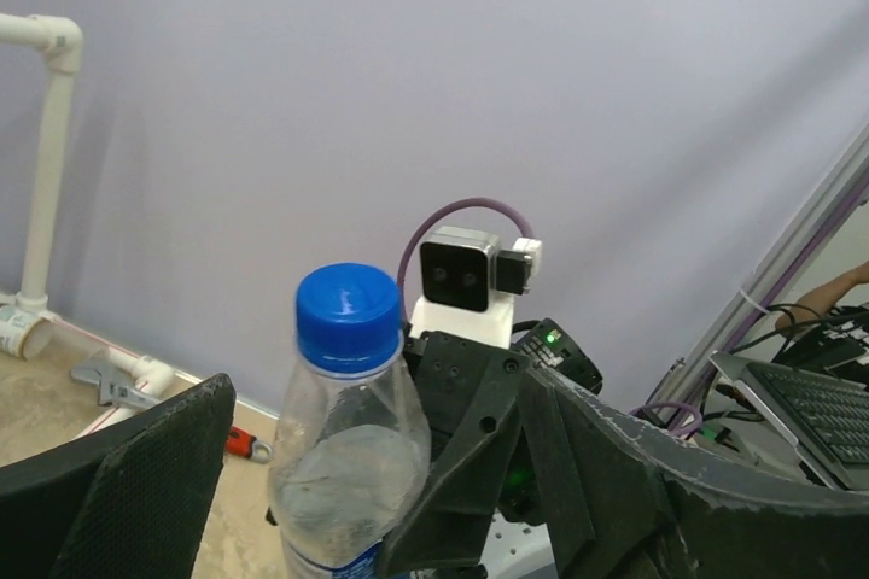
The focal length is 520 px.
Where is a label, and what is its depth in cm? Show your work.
Pixel: (12, 322)
Edges: (1, 350), (20, 309)
Size in pixels = √((20 - 1)² + (350 - 309)²) = 45 px
Real size ≈ 5.1 cm
Depth = focal length · real size / size in pixels = 520 · 5.1 / 45 = 58.9 cm
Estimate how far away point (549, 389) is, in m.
0.126
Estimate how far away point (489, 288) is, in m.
0.282
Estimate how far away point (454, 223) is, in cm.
64.3
